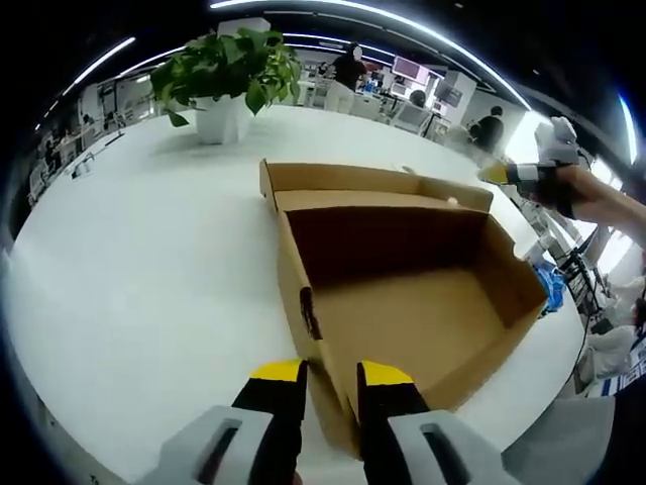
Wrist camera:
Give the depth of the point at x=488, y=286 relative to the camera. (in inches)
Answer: 9.5 in
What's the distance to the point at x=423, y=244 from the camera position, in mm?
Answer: 227 mm
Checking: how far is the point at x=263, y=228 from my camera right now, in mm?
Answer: 252 mm
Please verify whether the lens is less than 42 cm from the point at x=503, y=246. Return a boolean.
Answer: True
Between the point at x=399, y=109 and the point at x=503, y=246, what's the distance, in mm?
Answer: 2520 mm
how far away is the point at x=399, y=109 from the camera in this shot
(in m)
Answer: 1.923 m
